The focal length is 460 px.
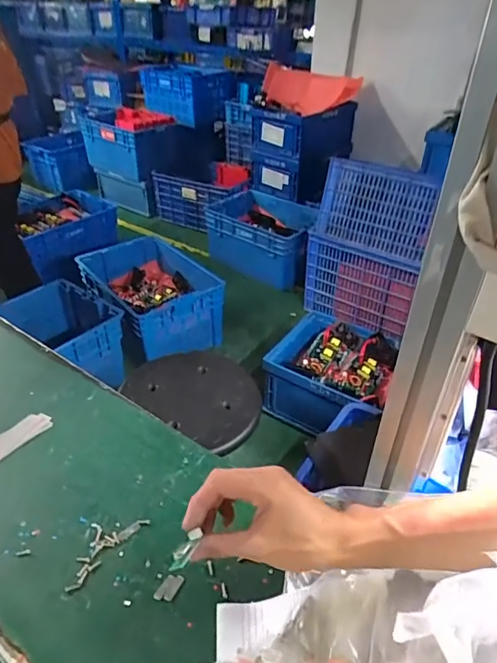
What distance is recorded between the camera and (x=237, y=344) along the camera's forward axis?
1.947 metres

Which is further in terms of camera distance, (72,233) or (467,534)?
(72,233)

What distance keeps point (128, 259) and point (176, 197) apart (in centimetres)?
77.5

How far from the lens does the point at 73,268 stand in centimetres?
190.6

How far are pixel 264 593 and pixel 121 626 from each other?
5.44 inches

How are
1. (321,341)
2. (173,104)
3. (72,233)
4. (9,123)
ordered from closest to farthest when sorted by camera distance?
(9,123) < (321,341) < (72,233) < (173,104)

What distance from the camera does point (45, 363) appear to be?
726 mm

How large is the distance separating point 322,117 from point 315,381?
147.1 centimetres

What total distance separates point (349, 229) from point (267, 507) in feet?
5.191

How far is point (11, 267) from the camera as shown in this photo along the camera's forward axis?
1769 millimetres

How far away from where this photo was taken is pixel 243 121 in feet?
7.881

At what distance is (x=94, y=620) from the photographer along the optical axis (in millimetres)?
432

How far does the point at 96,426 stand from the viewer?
62.8cm

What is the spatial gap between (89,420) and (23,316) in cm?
124.8

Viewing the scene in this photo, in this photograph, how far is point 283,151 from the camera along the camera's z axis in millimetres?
2241

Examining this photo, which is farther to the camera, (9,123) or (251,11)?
(251,11)

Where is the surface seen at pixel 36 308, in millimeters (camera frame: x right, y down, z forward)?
(-791, -87, 1710)

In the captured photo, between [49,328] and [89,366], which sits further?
[49,328]

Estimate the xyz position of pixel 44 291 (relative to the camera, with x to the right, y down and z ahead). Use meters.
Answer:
(-0.756, -0.148, 1.695)

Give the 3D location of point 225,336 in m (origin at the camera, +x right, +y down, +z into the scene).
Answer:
(-0.097, 0.021, 1.921)

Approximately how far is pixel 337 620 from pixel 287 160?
2.192 meters

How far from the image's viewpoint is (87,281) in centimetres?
186.3

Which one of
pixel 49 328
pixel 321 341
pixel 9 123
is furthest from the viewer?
pixel 49 328
